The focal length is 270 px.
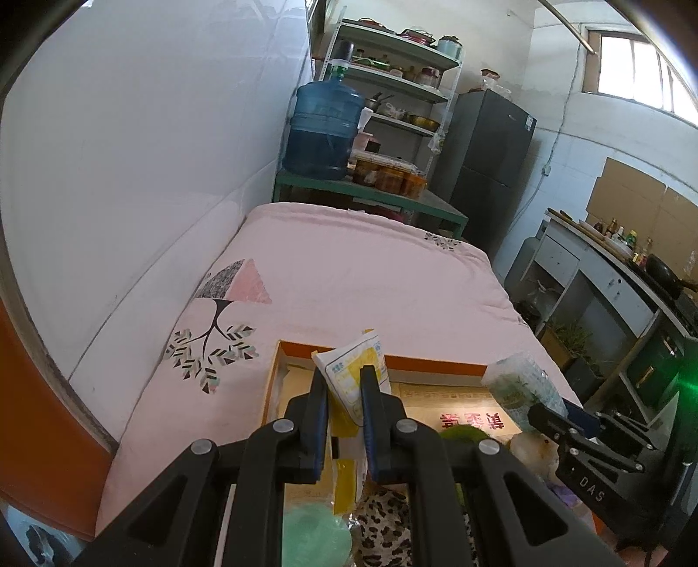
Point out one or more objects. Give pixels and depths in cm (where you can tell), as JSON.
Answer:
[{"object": "dark fridge", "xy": [493, 165], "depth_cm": 168.7}, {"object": "blue water jug", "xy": [323, 130]}, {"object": "green table", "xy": [371, 187], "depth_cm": 98.4}, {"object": "kitchen counter", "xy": [611, 279]}, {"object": "white wall", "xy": [130, 174]}]

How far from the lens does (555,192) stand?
1503 mm

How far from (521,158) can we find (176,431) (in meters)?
2.501

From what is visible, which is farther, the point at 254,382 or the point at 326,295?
the point at 326,295

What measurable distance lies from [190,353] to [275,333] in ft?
0.278

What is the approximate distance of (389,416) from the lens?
0.081 metres

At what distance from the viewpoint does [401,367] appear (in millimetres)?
220

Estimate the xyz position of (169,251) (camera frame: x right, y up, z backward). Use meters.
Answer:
(-0.167, 0.051, -0.211)

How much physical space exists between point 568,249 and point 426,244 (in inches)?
42.92

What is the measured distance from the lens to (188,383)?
0.589 ft

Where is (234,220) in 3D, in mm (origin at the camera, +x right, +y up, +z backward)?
(-199, 151, -434)

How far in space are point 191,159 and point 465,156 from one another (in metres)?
2.024

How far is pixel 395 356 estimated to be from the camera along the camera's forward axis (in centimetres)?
21.4

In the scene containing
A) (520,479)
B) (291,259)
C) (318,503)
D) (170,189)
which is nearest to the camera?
(520,479)

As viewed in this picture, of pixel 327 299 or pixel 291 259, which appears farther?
pixel 291 259

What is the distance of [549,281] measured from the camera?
3.981ft

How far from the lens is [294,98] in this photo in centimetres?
74.9

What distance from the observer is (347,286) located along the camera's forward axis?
0.347 meters
